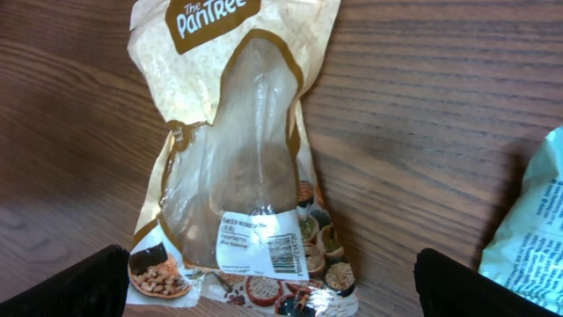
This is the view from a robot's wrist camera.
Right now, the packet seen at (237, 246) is 6 cm from the gripper tips.
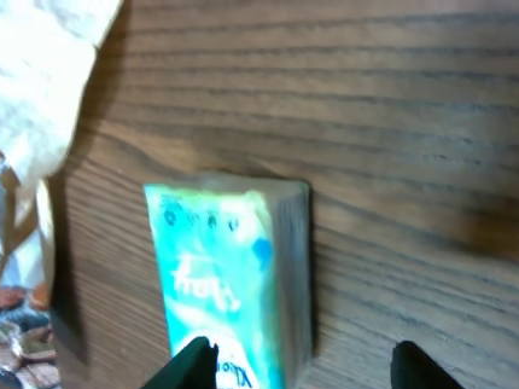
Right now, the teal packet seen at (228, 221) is 5 cm from the gripper tips.
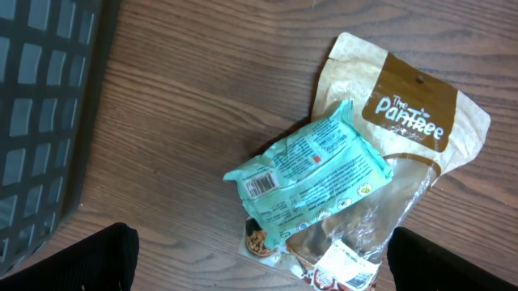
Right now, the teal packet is 13 cm from the gripper tips.
